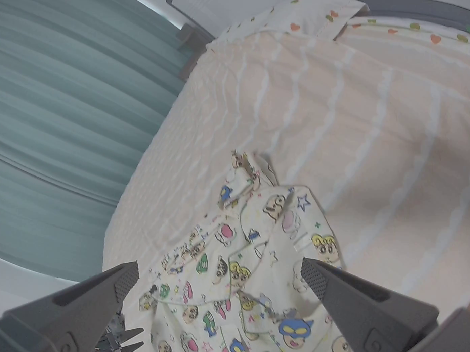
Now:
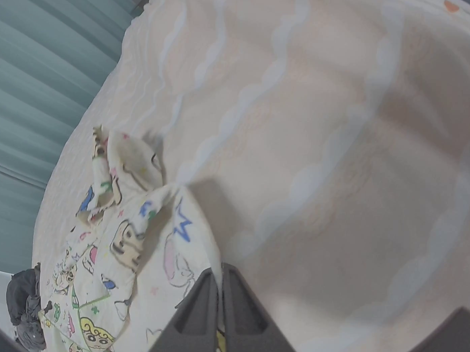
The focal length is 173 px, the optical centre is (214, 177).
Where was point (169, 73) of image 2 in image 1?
[265, 116]
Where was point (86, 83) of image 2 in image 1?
[146, 112]
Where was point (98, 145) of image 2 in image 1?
[238, 160]
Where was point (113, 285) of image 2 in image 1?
[257, 235]
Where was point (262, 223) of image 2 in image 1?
[334, 185]
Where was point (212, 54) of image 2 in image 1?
[292, 106]
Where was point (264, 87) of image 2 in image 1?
[326, 126]
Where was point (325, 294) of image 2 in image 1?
[362, 207]
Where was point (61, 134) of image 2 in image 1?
[124, 156]
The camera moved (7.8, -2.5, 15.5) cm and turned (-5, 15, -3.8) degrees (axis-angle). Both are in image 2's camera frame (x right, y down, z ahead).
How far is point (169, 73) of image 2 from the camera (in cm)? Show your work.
Match in image 1: (265, 116)
Lens distortion: too large to triangulate
Depth ≈ 19.2 cm
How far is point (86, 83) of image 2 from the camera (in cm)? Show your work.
Match in image 1: (146, 112)
Lens distortion: too large to triangulate
Depth ≈ 100.5 cm
